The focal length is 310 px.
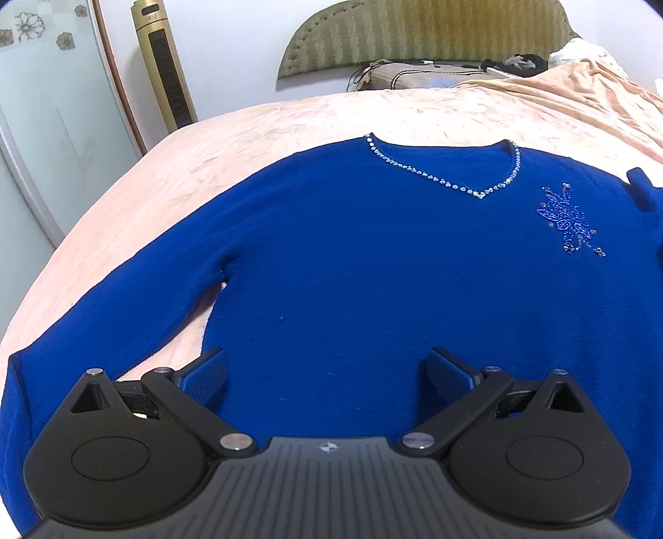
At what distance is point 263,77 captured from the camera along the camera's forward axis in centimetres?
118.1

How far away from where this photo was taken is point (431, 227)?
241 mm

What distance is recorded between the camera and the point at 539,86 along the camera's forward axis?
1.712 feet

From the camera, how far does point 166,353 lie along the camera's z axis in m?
0.19

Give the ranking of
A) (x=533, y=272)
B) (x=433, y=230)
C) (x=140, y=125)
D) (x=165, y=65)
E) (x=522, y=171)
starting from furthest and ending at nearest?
(x=140, y=125)
(x=165, y=65)
(x=522, y=171)
(x=433, y=230)
(x=533, y=272)

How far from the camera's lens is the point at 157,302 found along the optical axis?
219 millimetres

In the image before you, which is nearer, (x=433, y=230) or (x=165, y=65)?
(x=433, y=230)

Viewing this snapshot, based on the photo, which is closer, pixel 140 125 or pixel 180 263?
pixel 180 263

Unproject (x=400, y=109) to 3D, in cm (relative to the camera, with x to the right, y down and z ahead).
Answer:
(12.5, -29.3, 48.0)

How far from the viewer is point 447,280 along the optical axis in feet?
0.65

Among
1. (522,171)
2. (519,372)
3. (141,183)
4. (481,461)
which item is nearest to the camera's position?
(481,461)

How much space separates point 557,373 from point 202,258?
0.813 feet

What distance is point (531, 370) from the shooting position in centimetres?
14.2

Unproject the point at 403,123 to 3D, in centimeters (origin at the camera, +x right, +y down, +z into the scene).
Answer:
(11.4, -23.4, 42.4)

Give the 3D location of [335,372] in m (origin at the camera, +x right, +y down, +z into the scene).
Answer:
(0.003, 0.053, 0.164)

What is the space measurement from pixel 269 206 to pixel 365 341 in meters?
0.18

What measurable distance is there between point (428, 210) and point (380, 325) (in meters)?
0.13

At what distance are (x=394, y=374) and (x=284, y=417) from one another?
0.06m

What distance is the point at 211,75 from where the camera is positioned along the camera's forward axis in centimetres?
111.7

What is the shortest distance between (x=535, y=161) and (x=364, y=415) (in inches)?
13.95

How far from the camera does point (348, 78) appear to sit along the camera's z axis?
1.24 meters

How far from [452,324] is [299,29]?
141.1 cm

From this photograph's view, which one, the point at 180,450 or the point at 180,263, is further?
the point at 180,263
